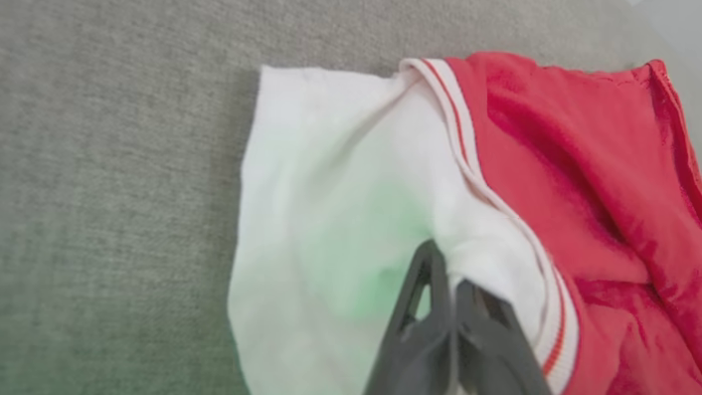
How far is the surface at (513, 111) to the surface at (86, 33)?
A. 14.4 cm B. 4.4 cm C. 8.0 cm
A.
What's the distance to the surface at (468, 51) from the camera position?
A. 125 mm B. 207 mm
B.
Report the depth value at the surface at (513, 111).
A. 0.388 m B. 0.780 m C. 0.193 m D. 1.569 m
C.
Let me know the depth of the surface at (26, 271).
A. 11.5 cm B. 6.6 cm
A.
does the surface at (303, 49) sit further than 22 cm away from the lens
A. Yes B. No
B.
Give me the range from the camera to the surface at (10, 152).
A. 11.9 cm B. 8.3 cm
A.
